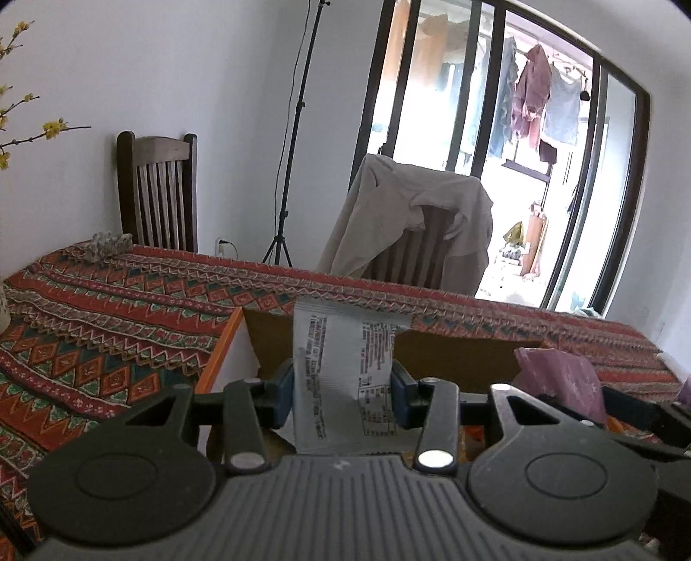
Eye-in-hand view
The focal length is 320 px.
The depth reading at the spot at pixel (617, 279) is 1.98 m.
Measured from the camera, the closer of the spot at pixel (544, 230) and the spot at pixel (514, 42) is the spot at pixel (514, 42).
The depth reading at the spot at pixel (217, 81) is 0.98 m.
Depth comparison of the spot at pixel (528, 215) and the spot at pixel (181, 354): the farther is the spot at pixel (528, 215).
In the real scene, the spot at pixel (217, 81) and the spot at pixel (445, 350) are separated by 1.22 m, point to point.
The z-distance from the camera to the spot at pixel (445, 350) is 0.30 m.
